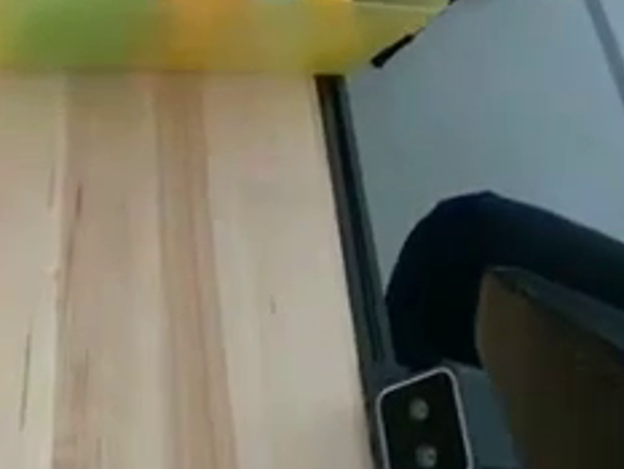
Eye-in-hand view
Tell me which of the spot at pixel (360, 199) and the spot at pixel (30, 373) sits nearer to the lens.
Going with the spot at pixel (30, 373).
Compute the depth of the spot at pixel (148, 194) in camera coordinates. Report lengths in centimeters.
Estimated at 37.3 cm.
What's the camera's distance to the spot at pixel (528, 344), in centimeters?
The camera is 10.3 cm from the spot at pixel (528, 344).
Which of the spot at pixel (453, 301) and the spot at pixel (483, 65) is at the greater distance from the camera?
The spot at pixel (483, 65) is deeper.
Estimate the distance that separates the spot at pixel (360, 199) and the spot at pixel (453, 301). Report lengths in centimeters.
roughly 46.2 cm
Compute the depth of the spot at pixel (54, 352) in camera coordinates. Report lengths in centimeters.
Roughly 31.6 cm.
Judging from the image, how far is the spot at pixel (528, 344) from the spot at pixel (483, 65), in centimeters?
Straight line: 220.6 cm.
Estimate the distance that separates the spot at pixel (54, 352) and the spot at pixel (148, 194). Report lengths in centimeters.
roughly 8.7 cm
